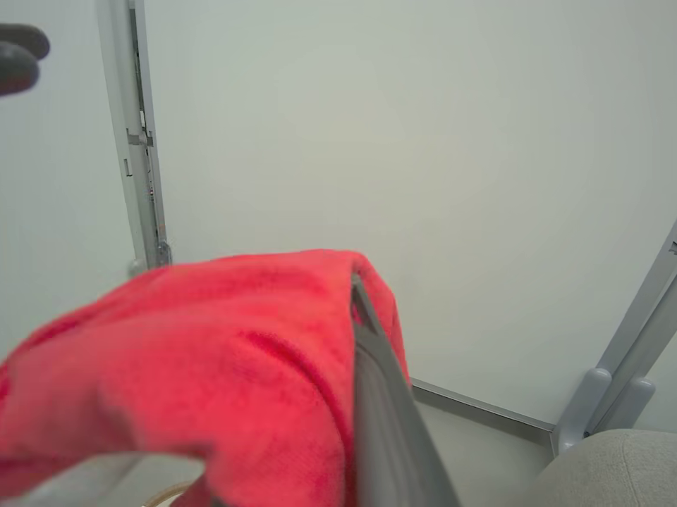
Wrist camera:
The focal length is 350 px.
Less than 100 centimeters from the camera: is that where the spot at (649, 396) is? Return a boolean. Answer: True
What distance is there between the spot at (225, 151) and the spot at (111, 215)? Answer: Around 25.8 centimeters, point to point.
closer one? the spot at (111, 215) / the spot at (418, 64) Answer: The nearer one is the spot at (418, 64).
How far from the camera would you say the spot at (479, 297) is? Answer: The camera is 64.4 centimeters from the spot at (479, 297).
